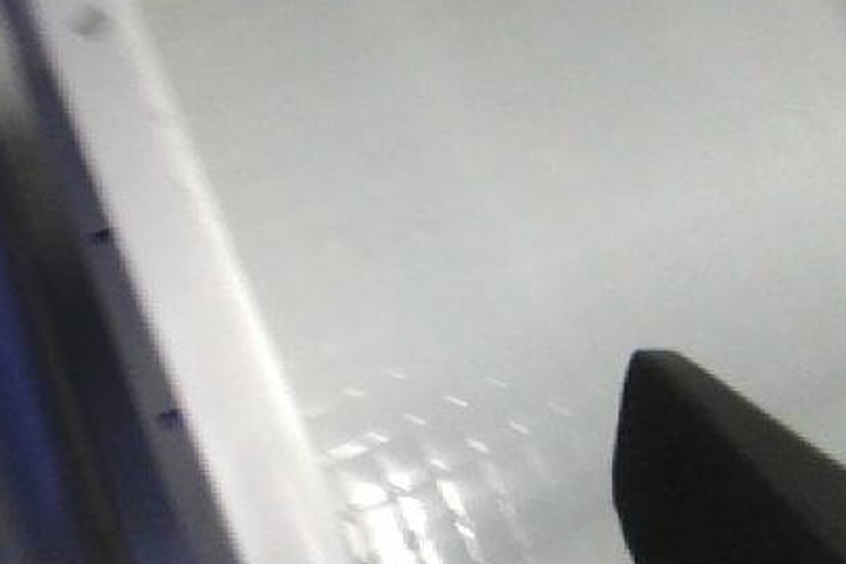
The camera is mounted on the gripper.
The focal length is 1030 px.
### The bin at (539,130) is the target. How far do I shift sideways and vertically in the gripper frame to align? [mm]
right by 104mm, then down by 74mm

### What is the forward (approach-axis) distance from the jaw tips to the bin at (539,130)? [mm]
about 309mm

